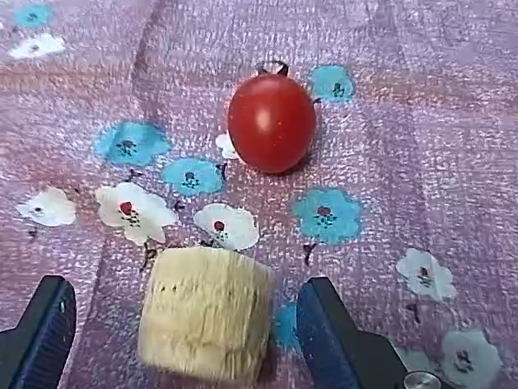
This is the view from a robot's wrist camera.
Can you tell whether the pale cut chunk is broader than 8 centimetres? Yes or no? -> no
